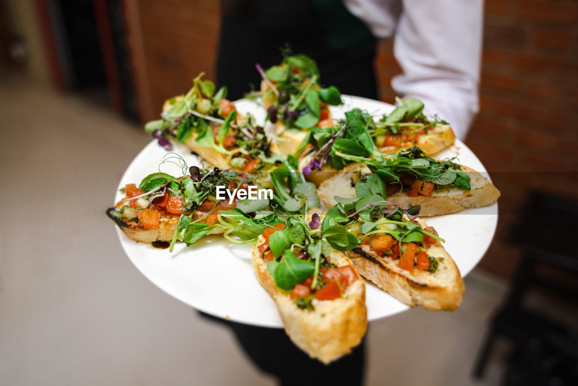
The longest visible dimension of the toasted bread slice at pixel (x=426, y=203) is 5.5 inches.
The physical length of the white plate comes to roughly 10.4 inches.
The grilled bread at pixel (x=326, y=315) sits 12.8 inches from the camera.
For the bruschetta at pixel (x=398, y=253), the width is 2.3 inches.
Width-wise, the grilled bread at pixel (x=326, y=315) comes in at 2.6 inches.
